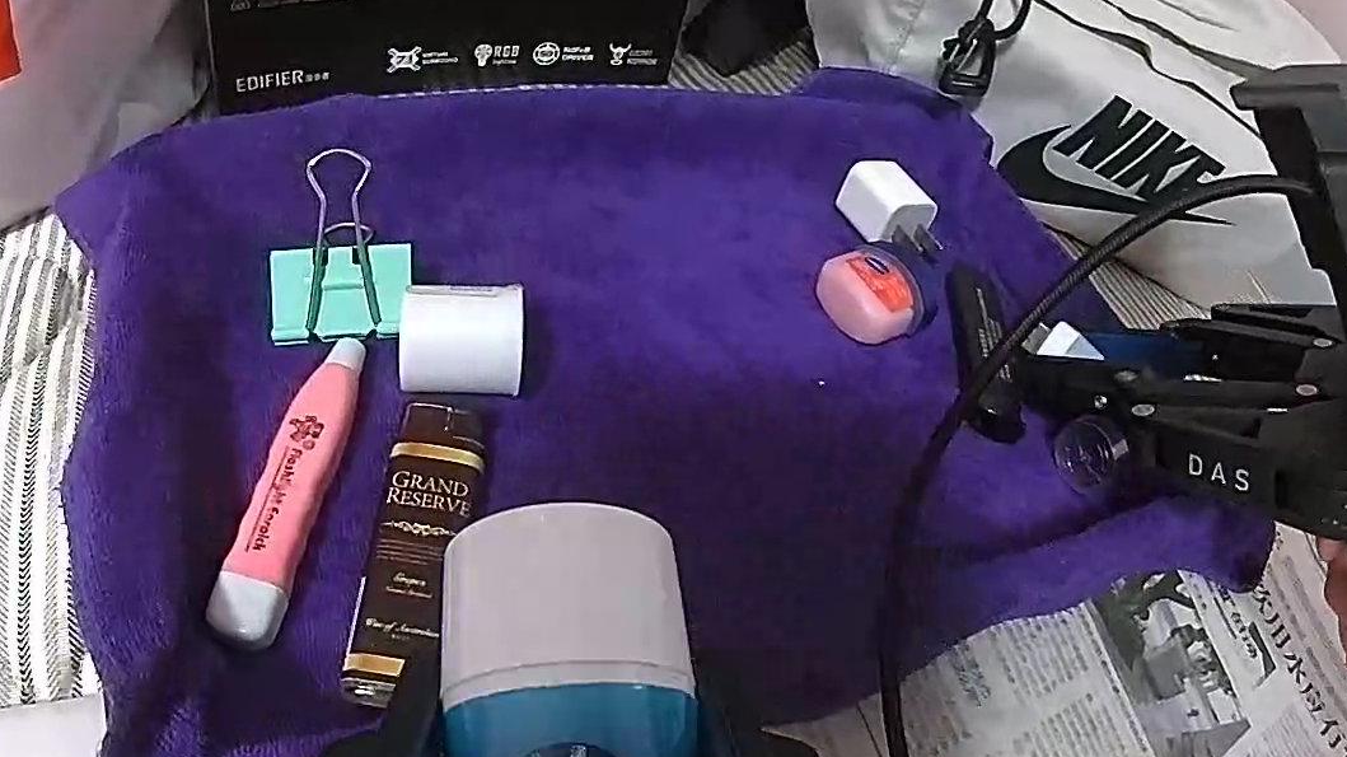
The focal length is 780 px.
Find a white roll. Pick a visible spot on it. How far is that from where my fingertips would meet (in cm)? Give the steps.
Where the fingertips would meet: pixel (566, 677), depth ≈ 13.1 cm
White roll: pixel (459, 341), depth ≈ 19.3 cm
Forward = object depth − fingertip depth = 19.3 − 13.1 = 6.2 cm
Right of the fingertips ≈ -2.7 cm
Down from the fingertips ≈ -6.8 cm
Total distance = √(forward² + right² + down²) = √(6.2² + (-2.7)² + (-6.8)²) = 9.6 cm
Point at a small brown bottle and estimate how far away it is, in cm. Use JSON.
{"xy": [415, 555], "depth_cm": 17.4}
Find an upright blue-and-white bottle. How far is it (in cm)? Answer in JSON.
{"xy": [566, 672], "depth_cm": 9.3}
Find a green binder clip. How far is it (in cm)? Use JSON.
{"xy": [324, 290], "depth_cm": 21.1}
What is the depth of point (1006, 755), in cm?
18.0
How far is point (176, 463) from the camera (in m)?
0.165
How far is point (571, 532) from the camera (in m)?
0.104
